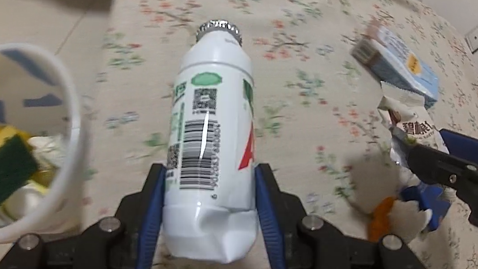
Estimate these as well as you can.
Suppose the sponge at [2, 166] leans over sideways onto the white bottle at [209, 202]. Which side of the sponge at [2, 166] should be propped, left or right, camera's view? right
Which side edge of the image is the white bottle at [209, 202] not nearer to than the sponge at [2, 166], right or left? left
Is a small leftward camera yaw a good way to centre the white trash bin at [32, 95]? yes
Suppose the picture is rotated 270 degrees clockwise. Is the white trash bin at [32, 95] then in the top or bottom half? bottom
